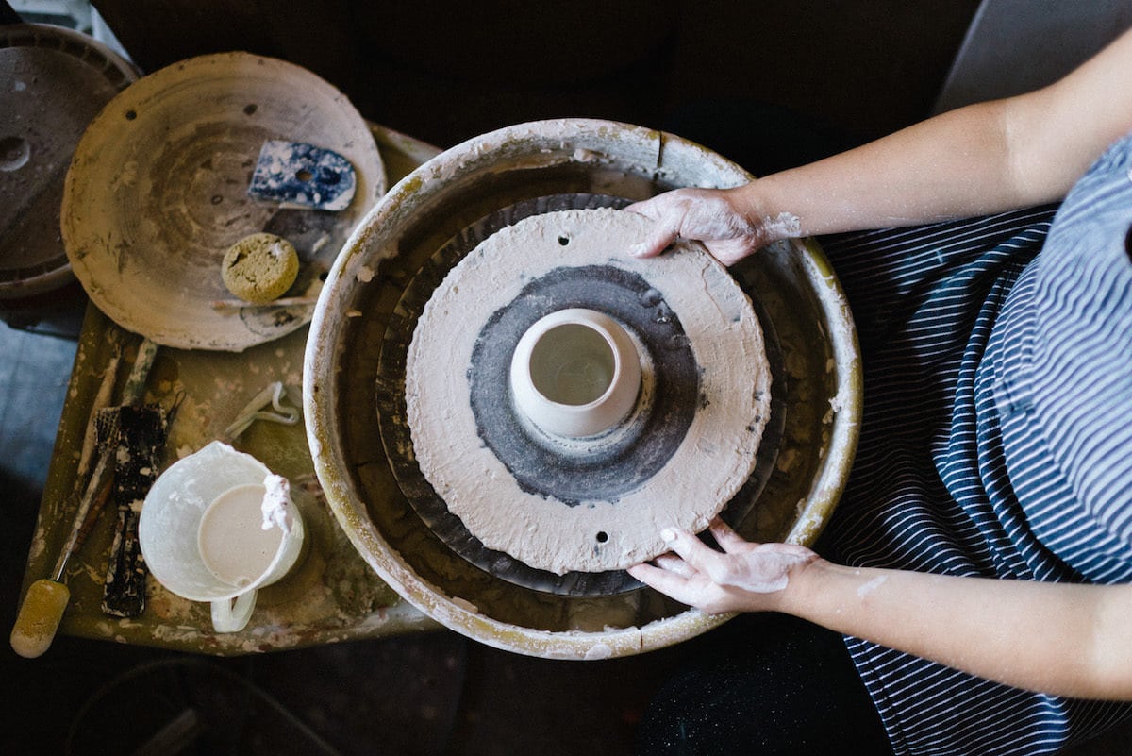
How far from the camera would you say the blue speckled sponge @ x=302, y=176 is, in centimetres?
Looks like 89.9 cm.
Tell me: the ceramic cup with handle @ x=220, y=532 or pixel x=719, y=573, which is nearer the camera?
The closer one is pixel x=719, y=573.
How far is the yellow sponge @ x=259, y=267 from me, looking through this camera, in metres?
Its depth is about 0.867 m.
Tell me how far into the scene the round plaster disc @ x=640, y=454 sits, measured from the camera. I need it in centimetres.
That's 76.0 cm.
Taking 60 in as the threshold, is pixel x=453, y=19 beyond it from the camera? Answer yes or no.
No.
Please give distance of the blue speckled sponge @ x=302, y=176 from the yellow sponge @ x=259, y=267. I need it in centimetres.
Best guess: 9.8 cm.
